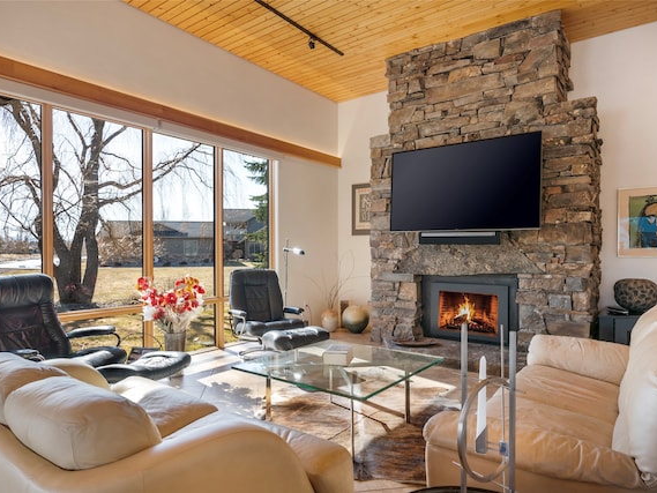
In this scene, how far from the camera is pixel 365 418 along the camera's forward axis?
110 inches

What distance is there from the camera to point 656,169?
12.9 ft

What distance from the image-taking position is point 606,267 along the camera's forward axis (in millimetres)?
4168

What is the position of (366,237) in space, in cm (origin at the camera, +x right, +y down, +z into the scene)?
(57, -14, 605)

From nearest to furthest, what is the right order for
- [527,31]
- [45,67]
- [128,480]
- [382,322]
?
[128,480]
[45,67]
[527,31]
[382,322]

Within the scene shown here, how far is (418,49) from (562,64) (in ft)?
5.03

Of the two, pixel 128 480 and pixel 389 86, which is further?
pixel 389 86

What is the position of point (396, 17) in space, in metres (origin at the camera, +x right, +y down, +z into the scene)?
(0.68, -2.26, 4.01)

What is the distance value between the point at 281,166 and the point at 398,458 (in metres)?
4.06

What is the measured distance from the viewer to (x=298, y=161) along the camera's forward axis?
568cm

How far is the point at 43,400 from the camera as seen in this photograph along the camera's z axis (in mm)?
1053

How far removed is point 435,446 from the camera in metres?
1.47

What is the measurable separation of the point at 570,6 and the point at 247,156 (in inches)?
149

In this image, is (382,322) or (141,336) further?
(382,322)

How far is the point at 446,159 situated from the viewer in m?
4.35

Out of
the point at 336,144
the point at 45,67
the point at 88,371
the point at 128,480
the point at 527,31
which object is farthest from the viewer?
the point at 336,144

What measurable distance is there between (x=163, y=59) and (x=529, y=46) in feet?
12.0

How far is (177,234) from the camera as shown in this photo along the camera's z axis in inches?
177

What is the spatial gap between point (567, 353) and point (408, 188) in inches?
101

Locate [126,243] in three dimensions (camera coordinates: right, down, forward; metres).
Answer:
(-2.00, -0.03, 4.07)

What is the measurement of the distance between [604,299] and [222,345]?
4.27m

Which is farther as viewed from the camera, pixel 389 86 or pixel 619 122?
pixel 389 86

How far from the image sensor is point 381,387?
2.37 meters
